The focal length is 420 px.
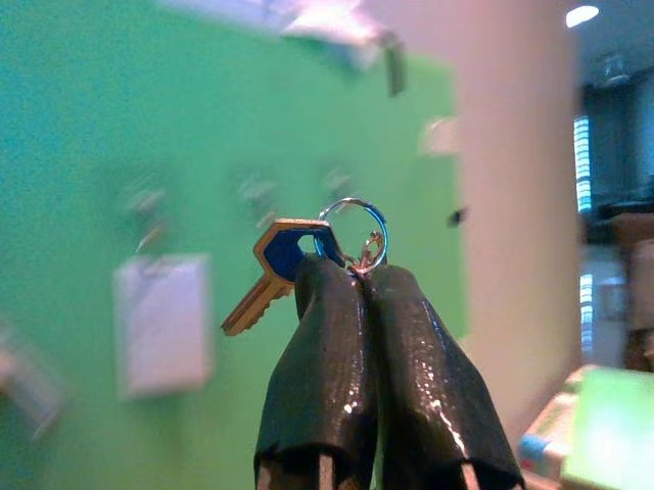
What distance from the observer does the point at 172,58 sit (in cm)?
20.5

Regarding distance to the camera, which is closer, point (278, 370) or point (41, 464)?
point (278, 370)

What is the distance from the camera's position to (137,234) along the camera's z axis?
0.638 ft

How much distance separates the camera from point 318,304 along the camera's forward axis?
0.248ft

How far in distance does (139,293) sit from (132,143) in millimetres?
70

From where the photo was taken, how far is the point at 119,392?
192 mm

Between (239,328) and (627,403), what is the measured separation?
3.198 feet

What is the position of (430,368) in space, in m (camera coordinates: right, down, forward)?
(0.015, 0.018, 0.061)

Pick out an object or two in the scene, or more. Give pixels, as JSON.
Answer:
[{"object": "silver ring", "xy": [354, 227]}]

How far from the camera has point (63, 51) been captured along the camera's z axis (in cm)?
17.7

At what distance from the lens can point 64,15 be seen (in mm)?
177

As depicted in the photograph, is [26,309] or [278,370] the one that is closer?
[278,370]

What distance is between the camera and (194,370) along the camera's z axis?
0.210m

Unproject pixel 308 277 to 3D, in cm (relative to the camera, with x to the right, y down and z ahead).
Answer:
(-0.5, 0.7, 9.2)

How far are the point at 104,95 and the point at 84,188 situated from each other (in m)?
0.043

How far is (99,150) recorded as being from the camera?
18.6 centimetres

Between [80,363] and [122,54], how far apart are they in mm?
141

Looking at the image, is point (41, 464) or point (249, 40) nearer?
point (41, 464)
